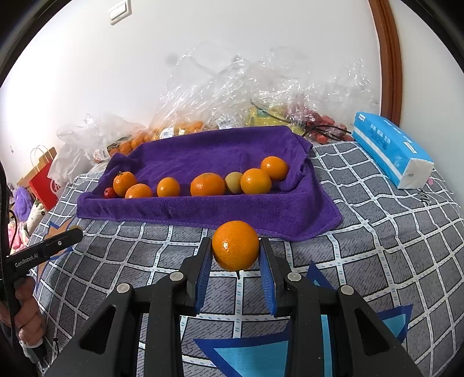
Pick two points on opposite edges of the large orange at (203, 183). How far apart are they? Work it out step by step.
True span ≈ 4.1 cm
Endpoints: (190, 184), (224, 183)
Span in the image = √((224 - 190)² + (184 - 183)²) = 34 px
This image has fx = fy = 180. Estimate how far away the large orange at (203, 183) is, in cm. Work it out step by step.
Depth = focal length × true span / span in the image = 180 × 4.1 / 34 = 21.7 cm
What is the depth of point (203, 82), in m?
0.379
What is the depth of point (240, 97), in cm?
36.4
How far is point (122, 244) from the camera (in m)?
0.185
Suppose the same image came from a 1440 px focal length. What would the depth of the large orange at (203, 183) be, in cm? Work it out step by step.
Depth = focal length × true span / span in the image = 1440 × 4.1 / 34 = 173.6 cm
